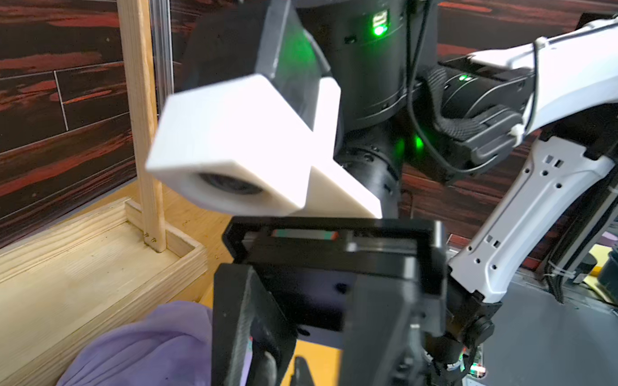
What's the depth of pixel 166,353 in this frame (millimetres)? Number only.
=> 254
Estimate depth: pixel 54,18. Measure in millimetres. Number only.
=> 492
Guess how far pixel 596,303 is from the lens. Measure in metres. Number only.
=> 0.681
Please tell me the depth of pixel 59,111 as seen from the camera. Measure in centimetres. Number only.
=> 53.9
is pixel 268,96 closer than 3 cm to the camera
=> no
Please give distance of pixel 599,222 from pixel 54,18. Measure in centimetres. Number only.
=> 104.9
